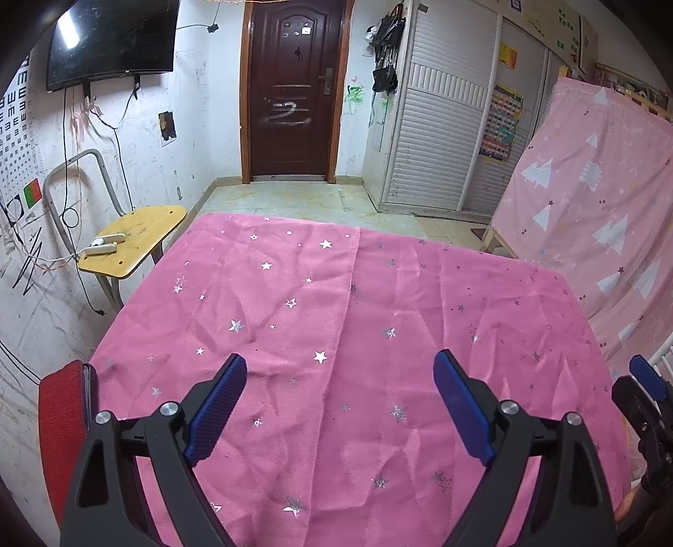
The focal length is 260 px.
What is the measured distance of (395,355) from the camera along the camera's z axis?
0.641 feet

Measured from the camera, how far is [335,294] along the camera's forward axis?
0.780 feet

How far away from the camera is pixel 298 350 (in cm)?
19.1

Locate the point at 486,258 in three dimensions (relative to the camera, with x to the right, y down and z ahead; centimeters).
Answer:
(20.4, -3.8, 31.2)

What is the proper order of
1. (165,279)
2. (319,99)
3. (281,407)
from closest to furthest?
(281,407) < (165,279) < (319,99)

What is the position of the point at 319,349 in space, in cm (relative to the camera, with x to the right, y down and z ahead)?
(-1.5, 4.8, 19.3)

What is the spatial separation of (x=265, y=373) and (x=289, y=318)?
0.06m

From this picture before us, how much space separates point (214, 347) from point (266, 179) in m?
2.46

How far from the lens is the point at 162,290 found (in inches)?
8.50

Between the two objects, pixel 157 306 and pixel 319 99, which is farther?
pixel 319 99

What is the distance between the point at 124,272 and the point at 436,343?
0.71 meters

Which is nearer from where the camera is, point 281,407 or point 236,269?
point 281,407

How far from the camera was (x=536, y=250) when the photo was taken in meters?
1.16

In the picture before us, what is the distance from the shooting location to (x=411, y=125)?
1509 millimetres

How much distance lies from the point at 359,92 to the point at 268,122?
0.85 m

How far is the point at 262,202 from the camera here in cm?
197.1

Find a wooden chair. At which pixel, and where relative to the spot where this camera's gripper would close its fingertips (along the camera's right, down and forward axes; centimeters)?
(133, 240), offset (-62.5, -17.8, 46.9)

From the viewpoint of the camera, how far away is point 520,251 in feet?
4.21
